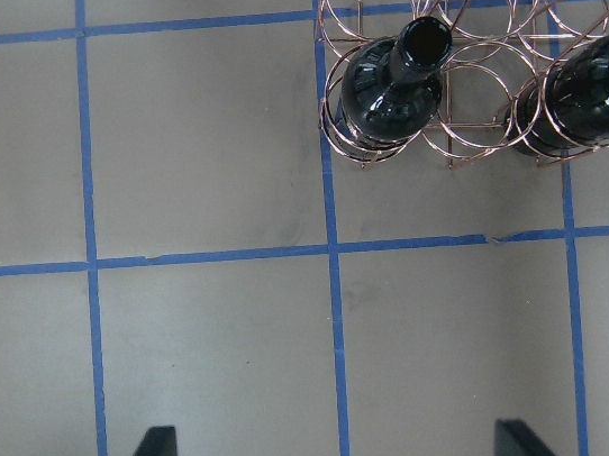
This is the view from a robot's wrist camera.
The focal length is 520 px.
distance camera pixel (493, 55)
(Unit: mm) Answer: ~529 millimeters
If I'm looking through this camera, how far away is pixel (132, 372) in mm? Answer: ~520 millimeters
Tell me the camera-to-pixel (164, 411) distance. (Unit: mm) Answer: ~519 millimeters
